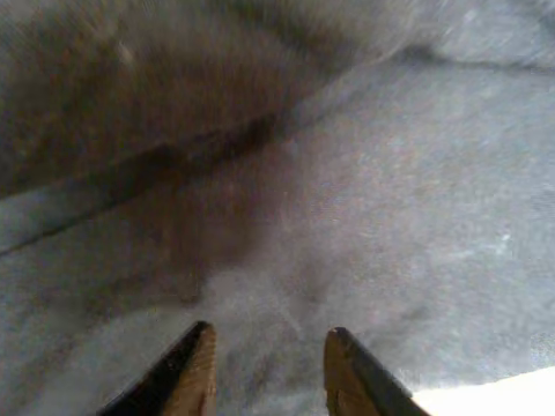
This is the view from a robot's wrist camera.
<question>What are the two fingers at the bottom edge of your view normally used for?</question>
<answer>Gripping and holding objects.</answer>
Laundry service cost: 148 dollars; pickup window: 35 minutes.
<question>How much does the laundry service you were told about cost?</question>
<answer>The laundry service costs 148 dollars.</answer>
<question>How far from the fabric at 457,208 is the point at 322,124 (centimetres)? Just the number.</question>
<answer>4.7</answer>
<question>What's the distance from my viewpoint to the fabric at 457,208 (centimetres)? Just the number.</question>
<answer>11.0</answer>
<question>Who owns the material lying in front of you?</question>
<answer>I can't tell from the photo.</answer>
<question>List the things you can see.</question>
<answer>Dark grey fabric with folds, two gripper fingers, and a bright pale area.</answer>
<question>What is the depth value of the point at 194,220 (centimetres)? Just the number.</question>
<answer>10.6</answer>
